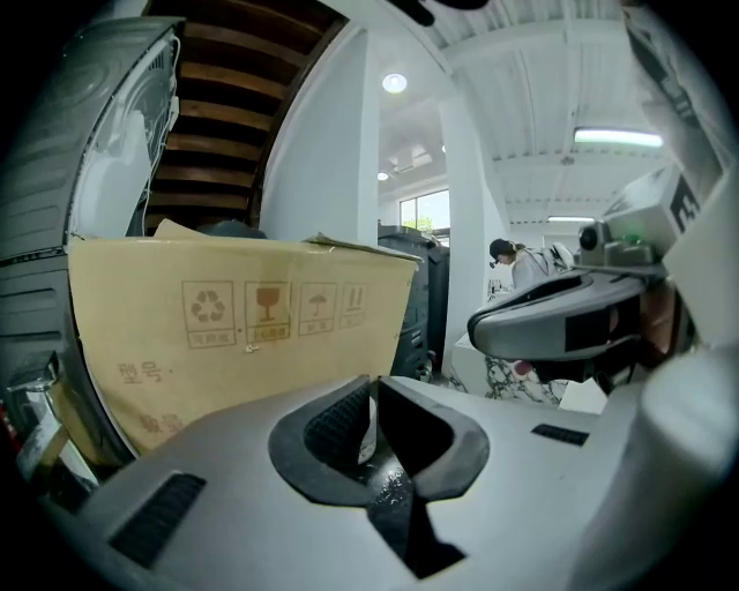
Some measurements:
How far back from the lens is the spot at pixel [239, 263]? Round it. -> 14 centimetres
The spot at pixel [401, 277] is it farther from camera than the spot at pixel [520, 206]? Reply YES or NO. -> NO
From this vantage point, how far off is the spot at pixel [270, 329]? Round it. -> 17 centimetres
